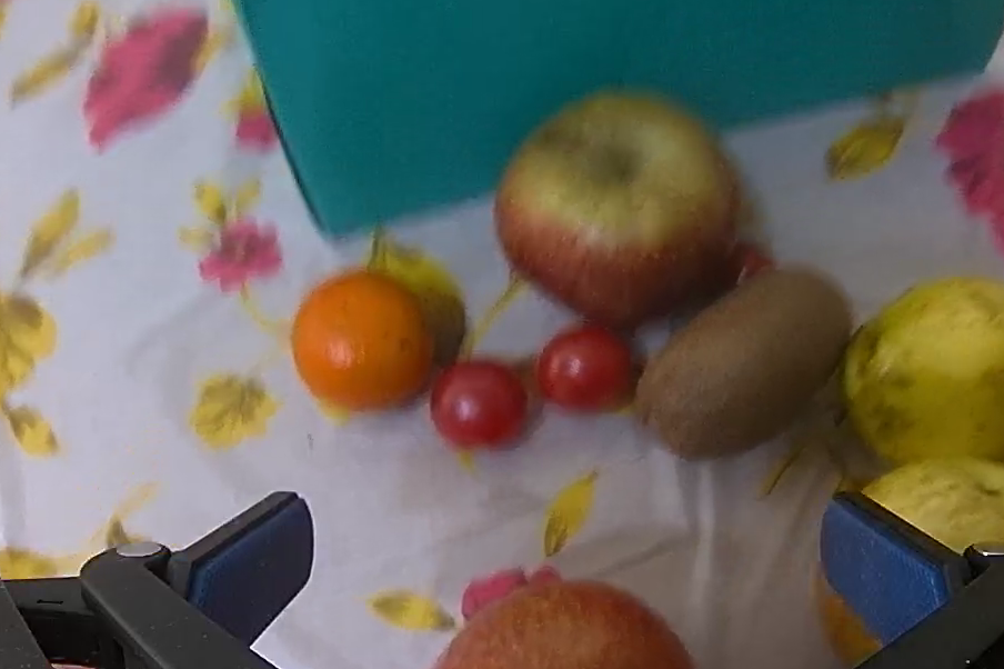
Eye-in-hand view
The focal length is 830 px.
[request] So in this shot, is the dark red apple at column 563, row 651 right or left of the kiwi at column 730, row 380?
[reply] left
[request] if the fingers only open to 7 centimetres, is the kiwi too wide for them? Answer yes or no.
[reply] no
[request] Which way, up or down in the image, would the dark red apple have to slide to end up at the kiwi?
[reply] up
